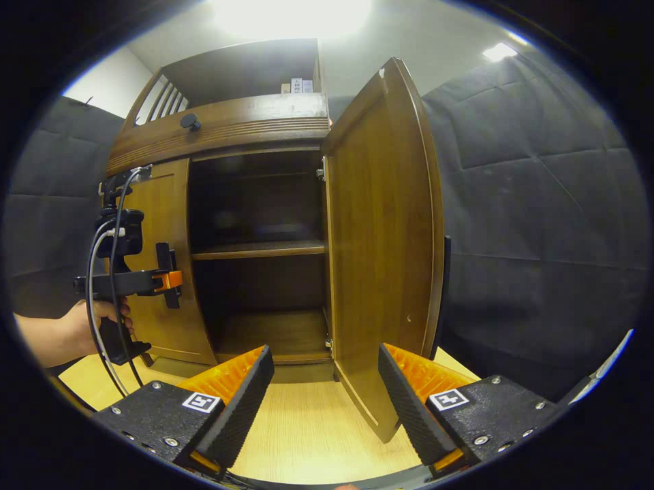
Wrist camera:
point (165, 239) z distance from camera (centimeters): 35.3
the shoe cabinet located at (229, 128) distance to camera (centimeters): 35.4
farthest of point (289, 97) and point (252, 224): point (252, 224)
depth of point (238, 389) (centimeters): 8.3
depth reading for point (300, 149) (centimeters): 38.5
